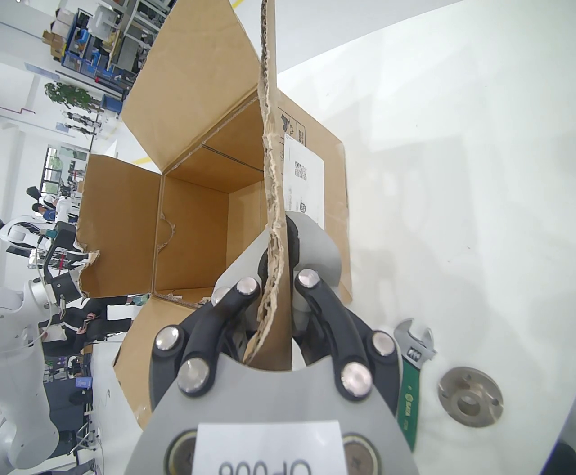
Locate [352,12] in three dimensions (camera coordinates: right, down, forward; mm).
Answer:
(407, -1205, 1118)

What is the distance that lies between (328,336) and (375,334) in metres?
0.02

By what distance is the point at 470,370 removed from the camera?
18.9cm

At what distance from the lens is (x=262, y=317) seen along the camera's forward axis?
0.09 metres

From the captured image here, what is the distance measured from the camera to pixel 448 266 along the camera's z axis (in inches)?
8.58

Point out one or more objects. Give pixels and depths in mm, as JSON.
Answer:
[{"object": "wrench", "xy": [411, 382], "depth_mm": 221}]

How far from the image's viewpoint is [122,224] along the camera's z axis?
1.185 feet

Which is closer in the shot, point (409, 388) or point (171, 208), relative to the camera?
point (409, 388)

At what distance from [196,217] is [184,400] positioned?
0.44 meters

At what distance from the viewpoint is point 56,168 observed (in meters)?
4.81

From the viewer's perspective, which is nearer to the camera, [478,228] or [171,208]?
[478,228]

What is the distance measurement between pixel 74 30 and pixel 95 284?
6.03 meters

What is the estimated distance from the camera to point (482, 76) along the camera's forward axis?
0.687 ft

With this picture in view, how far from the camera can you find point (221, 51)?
0.21m

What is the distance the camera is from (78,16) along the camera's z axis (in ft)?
11.13

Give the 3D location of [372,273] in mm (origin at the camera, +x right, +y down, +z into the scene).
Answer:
(118, 59, 274)

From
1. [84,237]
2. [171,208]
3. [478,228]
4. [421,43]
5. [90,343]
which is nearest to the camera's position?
[478,228]

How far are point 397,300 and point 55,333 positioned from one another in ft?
9.71
